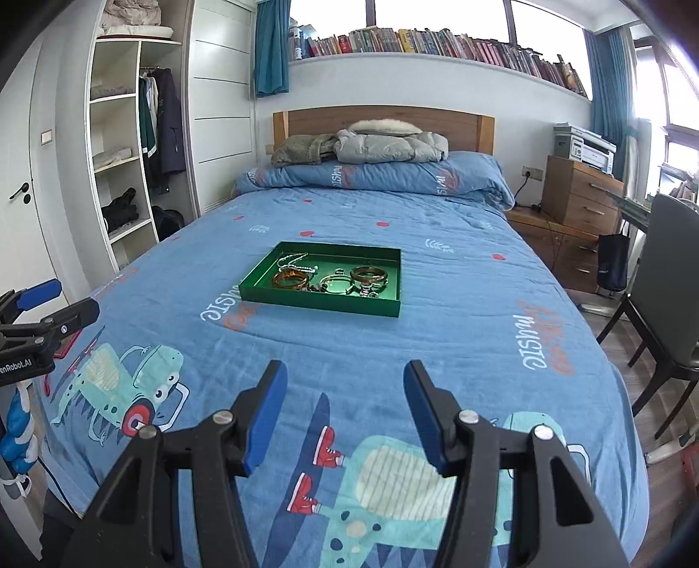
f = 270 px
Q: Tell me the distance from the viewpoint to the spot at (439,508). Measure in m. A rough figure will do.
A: around 0.19 m
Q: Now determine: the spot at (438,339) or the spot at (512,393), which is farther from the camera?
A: the spot at (438,339)
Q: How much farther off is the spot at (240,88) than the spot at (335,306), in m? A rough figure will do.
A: around 1.00 m
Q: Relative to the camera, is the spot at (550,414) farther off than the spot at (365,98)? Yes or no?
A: no
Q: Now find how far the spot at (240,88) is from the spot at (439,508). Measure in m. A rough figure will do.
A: around 2.34 m
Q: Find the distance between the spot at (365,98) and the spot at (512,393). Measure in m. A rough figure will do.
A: around 1.90 m
